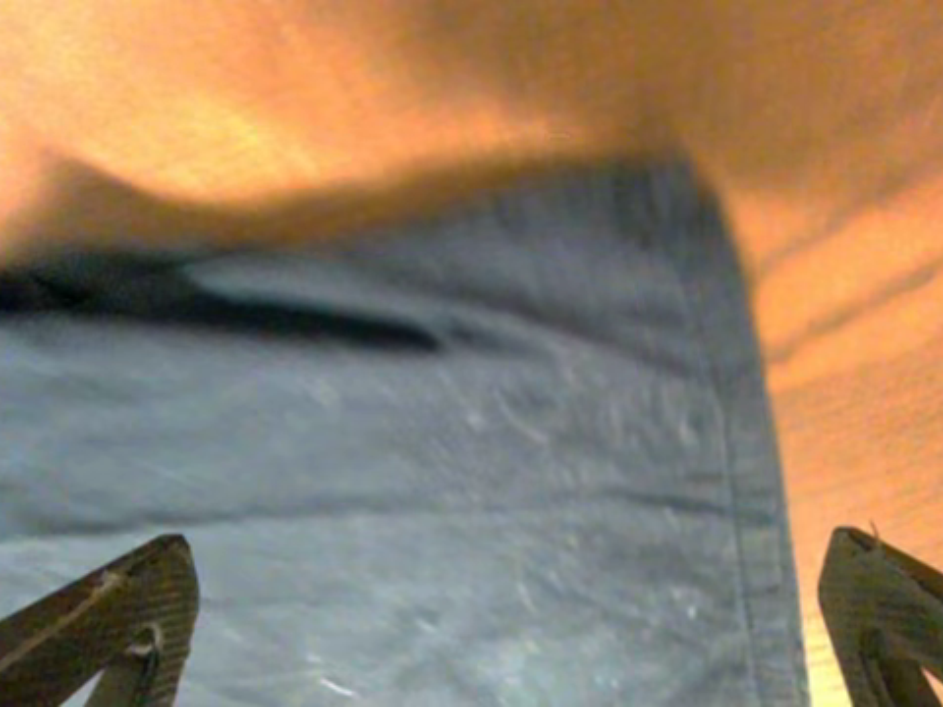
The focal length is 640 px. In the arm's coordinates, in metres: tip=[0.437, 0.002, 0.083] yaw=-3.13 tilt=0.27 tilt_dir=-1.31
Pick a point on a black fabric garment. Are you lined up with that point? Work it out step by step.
Black fabric garment: at (433, 419)
Spot straight below the gripper: (526, 420)
Gap right in the image ~ -0.028 m
Gap up in the image ~ -0.001 m
Image right, in the arm's axes = (cos(yaw), sin(yaw)) = (cos(-3.13), sin(-3.13)) = (-1.000, -0.012)
Image up, in the arm's axes = (-sin(yaw), cos(yaw)) = (0.012, -1.000)
Move = gap right * image right + gap up * image up = -0.028 * (-1.000, -0.012) + (-0.001) * (0.012, -1.000) = (0.028, 0.001) m
New position = tip + move = (0.437, 0.002) + (0.028, 0.001) = (0.465, 0.003) m
Length of the move = sqrt(0.028**2 + 0.001**2) = 0.028 m
Lined up (within 0.02 m)? 0.028 >= 0.02, so no
